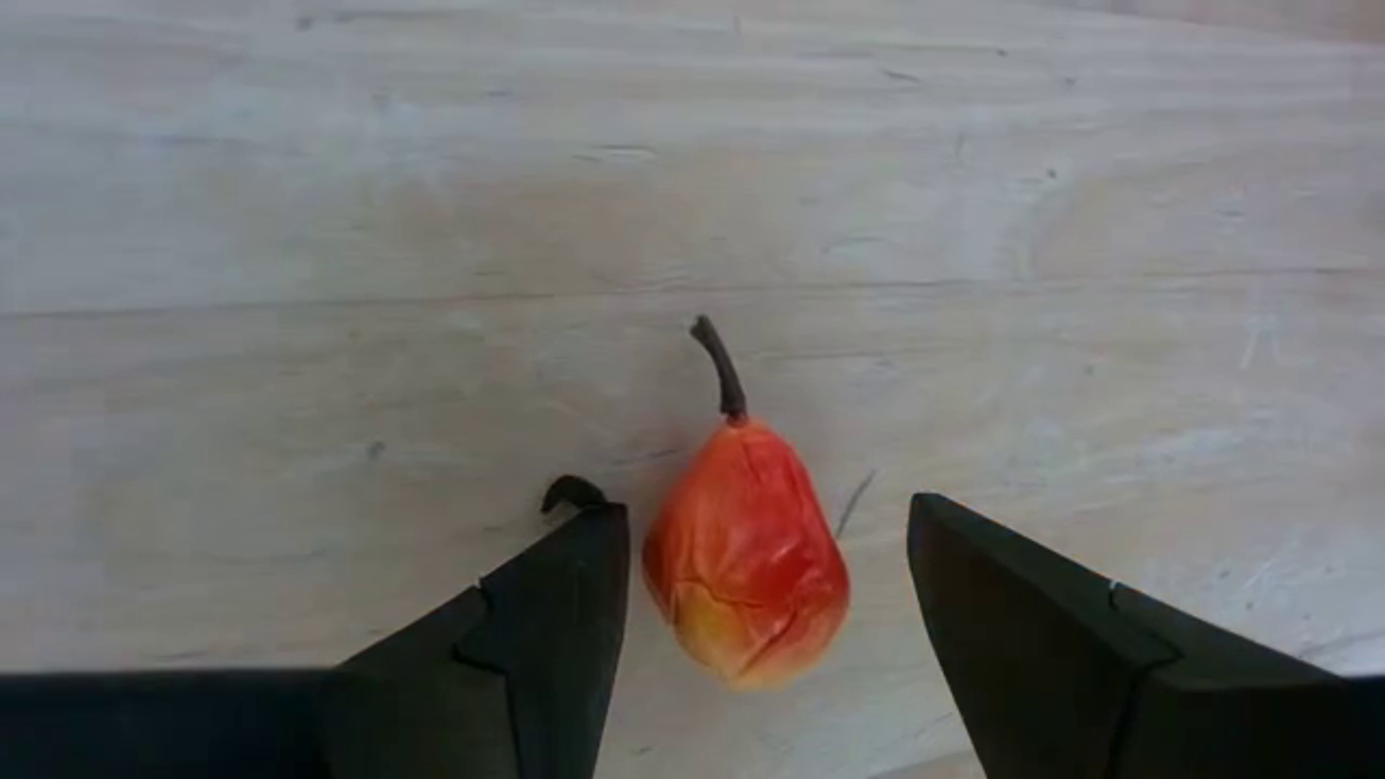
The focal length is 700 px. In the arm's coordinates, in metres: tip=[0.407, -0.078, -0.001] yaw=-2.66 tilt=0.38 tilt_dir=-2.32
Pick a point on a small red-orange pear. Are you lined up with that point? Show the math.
Small red-orange pear: pixel (747, 550)
Going straight down, the gripper lands at: (762, 518)
Gap right in the picture ≈ -0.009 m
Gap up in the picture ≈ 0.002 m
Picture right, in the arm's axes = (cos(yaw), sin(yaw)) = (cos(-2.66), sin(-2.66)) = (-0.886, -0.463)
Picture up, in the arm's axes = (-sin(yaw), cos(yaw)) = (0.463, -0.886)
Move = gap right × picture right + gap up × picture up = -0.009 × (-0.886, -0.463) + 0.002 × (0.463, -0.886) = (0.009, 0.002) m
New position = tip + move = (0.407, -0.078) + (0.009, 0.002) = (0.416, -0.076) m
Length of the move = √(0.009² + 0.002²) = 0.009 m
Lined up (within 0.02 m)? 0.009 < 0.02, so yes
